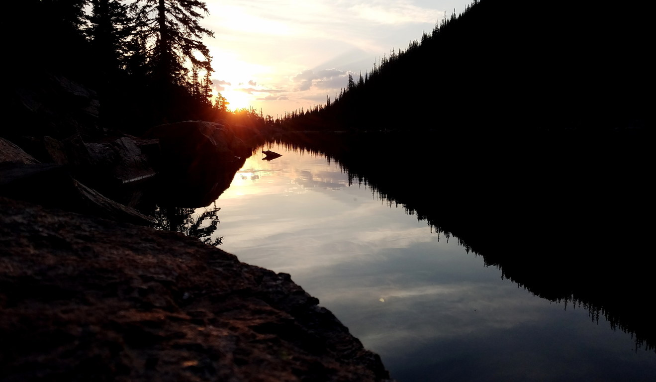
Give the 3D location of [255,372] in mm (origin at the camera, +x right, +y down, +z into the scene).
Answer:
(-352, 888, 1852)

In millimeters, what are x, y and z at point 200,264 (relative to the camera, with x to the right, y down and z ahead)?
(-1067, 617, 3164)

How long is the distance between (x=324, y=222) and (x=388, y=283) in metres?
3.43

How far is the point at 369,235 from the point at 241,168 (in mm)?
13757

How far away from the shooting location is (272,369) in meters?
1.93

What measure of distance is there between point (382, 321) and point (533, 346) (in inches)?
56.3

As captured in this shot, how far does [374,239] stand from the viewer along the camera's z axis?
704cm

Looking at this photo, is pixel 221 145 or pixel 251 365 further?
pixel 221 145

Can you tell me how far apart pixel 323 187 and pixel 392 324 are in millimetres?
9662

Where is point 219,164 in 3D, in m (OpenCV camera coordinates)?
(-6.10, -1.47, 21.31)

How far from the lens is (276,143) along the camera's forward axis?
2243 inches

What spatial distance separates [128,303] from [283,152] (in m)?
31.7

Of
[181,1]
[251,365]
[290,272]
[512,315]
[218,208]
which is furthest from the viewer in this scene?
[181,1]

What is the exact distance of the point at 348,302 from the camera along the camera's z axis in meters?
4.37

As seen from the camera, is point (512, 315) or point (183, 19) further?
point (183, 19)

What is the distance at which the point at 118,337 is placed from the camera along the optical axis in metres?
1.80

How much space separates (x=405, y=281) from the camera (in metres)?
5.02

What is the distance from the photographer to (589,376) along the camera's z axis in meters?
3.19

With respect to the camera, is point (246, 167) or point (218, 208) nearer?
point (218, 208)

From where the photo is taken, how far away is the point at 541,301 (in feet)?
15.1

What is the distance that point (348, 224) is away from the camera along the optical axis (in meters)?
8.16

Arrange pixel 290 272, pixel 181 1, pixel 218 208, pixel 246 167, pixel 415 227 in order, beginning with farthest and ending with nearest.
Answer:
pixel 181 1 > pixel 246 167 > pixel 218 208 > pixel 415 227 > pixel 290 272

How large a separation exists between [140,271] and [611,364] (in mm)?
4027
